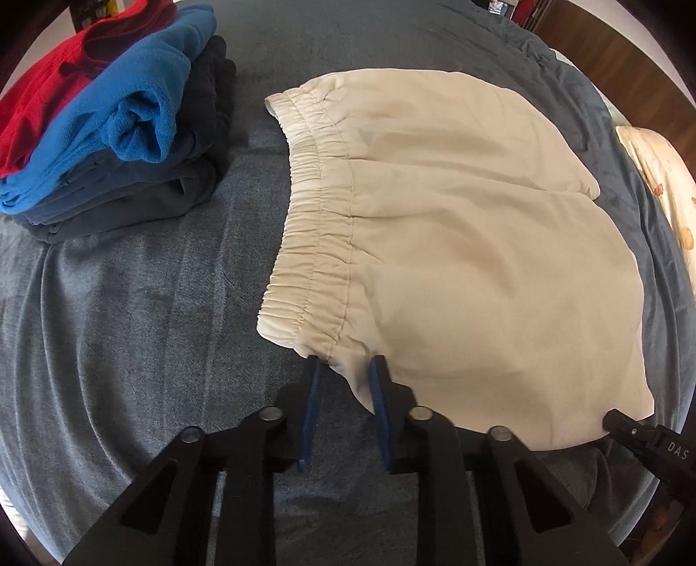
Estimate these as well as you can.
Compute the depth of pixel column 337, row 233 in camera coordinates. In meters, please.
0.138

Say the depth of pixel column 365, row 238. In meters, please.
0.138

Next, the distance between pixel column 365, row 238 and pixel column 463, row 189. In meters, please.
0.080

